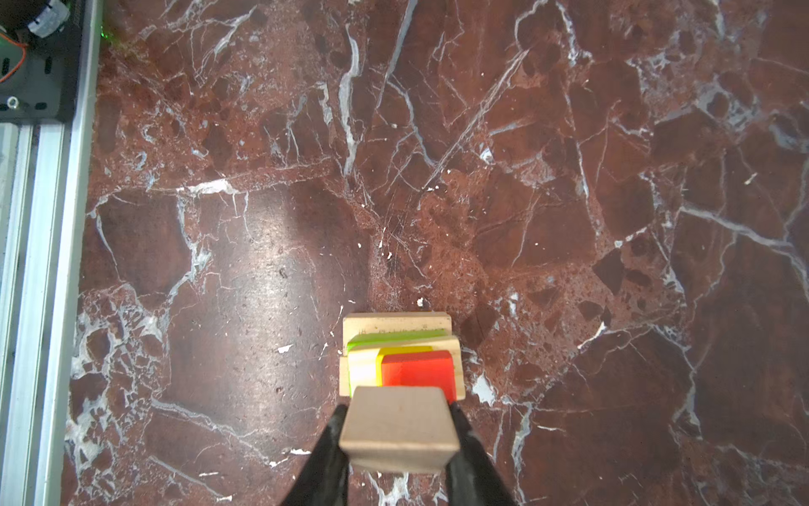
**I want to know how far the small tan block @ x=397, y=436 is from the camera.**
~7.4cm

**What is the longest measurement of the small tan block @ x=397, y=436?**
~3.0cm

